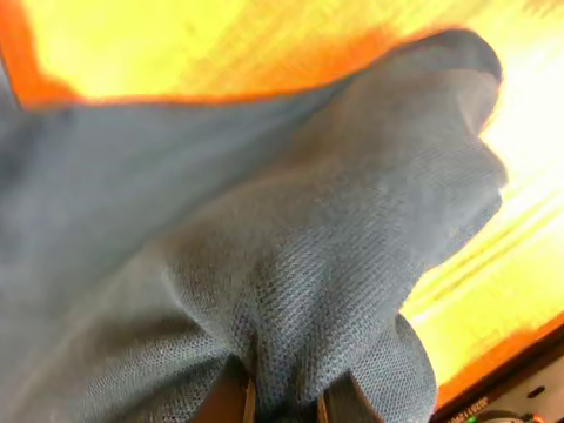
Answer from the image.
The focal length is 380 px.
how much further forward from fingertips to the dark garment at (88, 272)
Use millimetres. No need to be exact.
168 mm
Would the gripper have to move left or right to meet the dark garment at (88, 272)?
Left
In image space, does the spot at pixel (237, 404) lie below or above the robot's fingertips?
Below
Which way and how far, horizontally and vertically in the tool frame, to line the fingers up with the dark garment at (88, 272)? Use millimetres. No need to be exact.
Left by 153 mm and down by 90 mm
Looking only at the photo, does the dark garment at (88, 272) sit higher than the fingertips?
Yes
